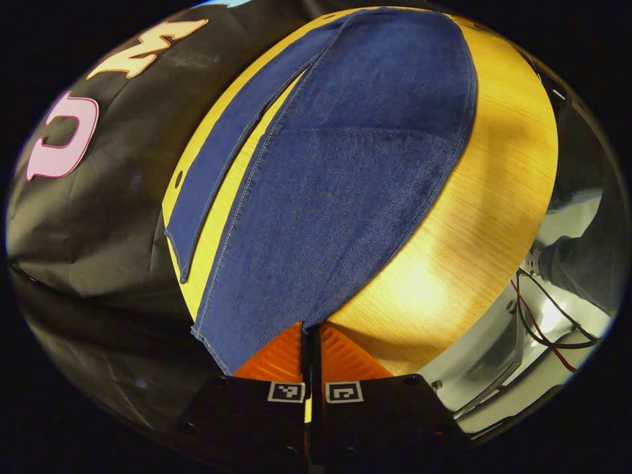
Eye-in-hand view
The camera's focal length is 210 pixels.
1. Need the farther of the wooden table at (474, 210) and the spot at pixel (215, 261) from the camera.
spot at pixel (215, 261)
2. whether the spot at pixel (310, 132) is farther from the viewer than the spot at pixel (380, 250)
Yes
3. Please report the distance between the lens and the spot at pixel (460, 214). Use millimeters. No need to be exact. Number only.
100
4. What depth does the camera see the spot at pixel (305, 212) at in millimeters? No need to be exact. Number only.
169
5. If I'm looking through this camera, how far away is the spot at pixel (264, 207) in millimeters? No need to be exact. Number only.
204
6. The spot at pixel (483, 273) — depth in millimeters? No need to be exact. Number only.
87
